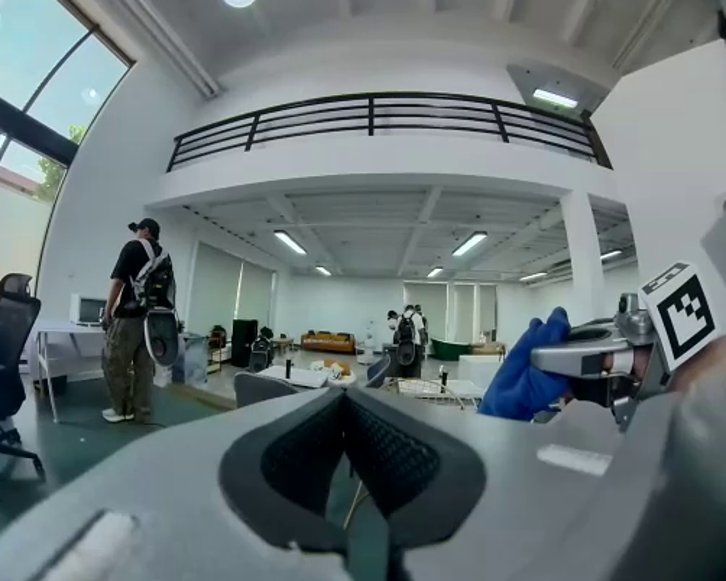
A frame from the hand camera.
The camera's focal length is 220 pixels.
### Tell me how far it is between the surface at (315, 85) and the surface at (464, 242). Report lengths in m. Reply in plain English.
About 3.26 m, straight-line.

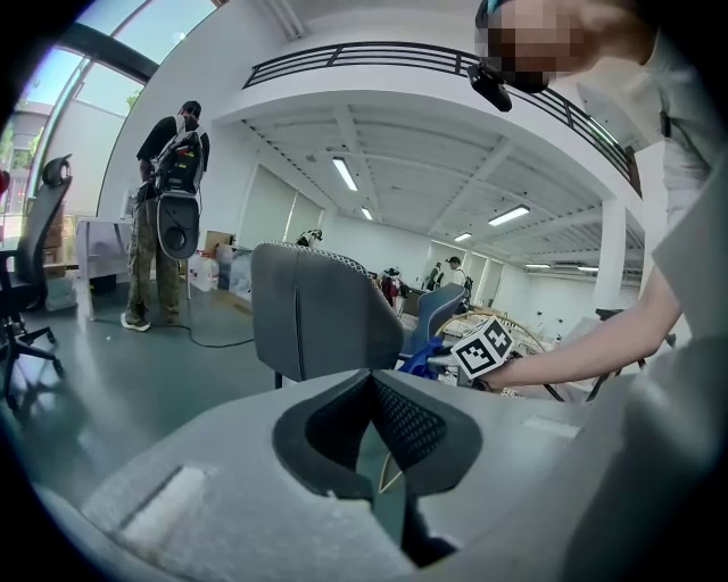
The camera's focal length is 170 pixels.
### Tell me how far it is between the surface at (355, 243) and the surface at (429, 314). Report lengths in m. Reply in plain English.
About 4.46 m, straight-line.

